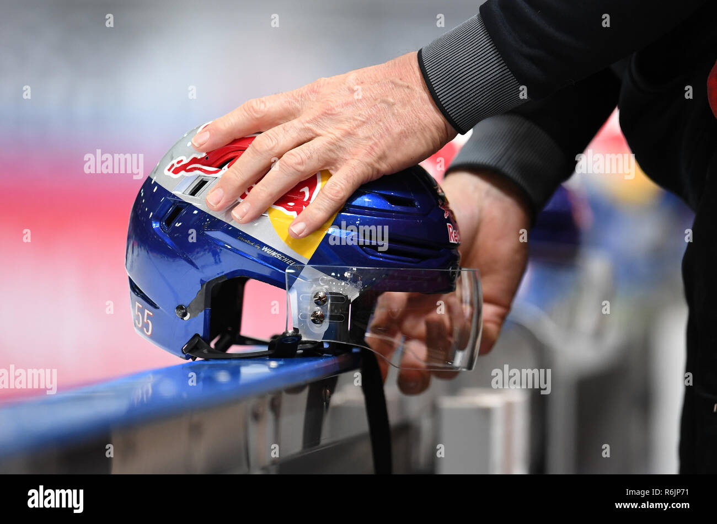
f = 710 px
The object referred to as the gray ribbed cuff seen at [517, 156] is roughly 102 mm long.
The object referred to as the blue hockey helmet seen at [318, 273] is roughly 274 mm long.
The gray ribbed cuff seen at [517, 156] has a depth from the camera of 692 mm.
